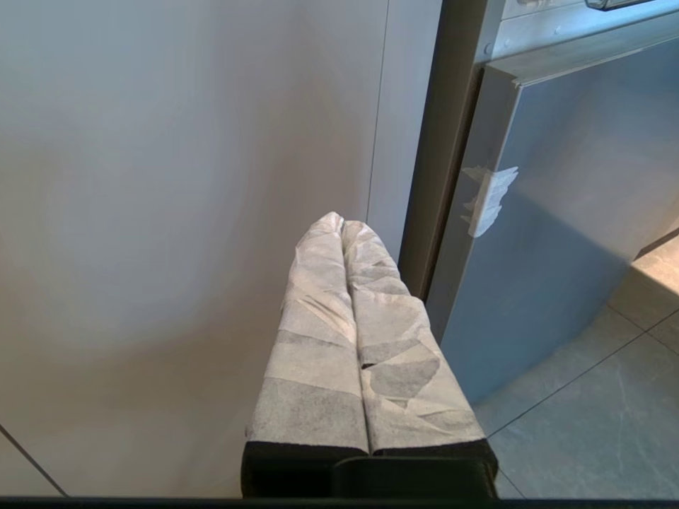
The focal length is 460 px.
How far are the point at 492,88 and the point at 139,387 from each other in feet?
1.713

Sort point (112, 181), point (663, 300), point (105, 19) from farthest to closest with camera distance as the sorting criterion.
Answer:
1. point (663, 300)
2. point (112, 181)
3. point (105, 19)

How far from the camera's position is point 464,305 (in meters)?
0.689

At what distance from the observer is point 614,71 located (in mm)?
546

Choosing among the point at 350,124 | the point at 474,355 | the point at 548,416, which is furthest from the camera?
the point at 548,416

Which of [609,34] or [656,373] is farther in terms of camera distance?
[656,373]

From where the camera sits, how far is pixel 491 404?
3.575 ft

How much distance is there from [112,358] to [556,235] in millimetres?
639

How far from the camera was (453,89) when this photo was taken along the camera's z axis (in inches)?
20.83

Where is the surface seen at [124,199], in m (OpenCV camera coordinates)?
(-0.189, -0.048, 0.388)

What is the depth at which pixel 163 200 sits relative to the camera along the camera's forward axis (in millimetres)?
409

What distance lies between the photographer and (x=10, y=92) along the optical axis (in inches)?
11.71

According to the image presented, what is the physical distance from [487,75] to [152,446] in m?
0.629

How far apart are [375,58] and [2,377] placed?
0.474 m

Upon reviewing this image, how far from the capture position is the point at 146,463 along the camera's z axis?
2.081 feet

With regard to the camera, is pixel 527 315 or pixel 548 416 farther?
pixel 548 416

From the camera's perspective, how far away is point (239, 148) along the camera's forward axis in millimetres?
422

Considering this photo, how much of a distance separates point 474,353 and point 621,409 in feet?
1.668

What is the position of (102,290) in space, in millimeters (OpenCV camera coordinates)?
(-229, 35, 426)

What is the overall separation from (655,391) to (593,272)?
0.422 metres

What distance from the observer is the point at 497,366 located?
96.5 centimetres

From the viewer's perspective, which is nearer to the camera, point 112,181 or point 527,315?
point 112,181

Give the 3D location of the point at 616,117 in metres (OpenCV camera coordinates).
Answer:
(0.345, -0.172, 0.610)
